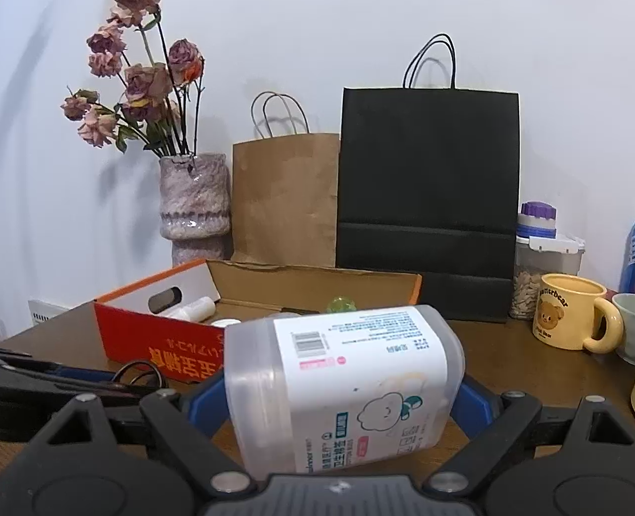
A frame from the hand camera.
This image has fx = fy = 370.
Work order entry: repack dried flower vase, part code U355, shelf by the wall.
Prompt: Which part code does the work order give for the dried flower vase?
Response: U355

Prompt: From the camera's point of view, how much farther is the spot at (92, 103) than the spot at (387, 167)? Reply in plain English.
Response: Along the depth axis, the spot at (92, 103) lies beyond the spot at (387, 167) by 11.8 centimeters.

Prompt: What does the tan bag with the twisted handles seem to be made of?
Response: Brown kraft paper

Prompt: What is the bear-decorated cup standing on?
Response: The brown tabletop

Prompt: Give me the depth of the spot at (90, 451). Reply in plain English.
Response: Along the camera's viewing axis, the spot at (90, 451) is 5.5 centimeters out.

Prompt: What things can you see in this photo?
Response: A gripper holding a labelled plastic container, a vase of flowers, two paper bags, an open red box, a yellow mug, and a clear tub on a brown table.

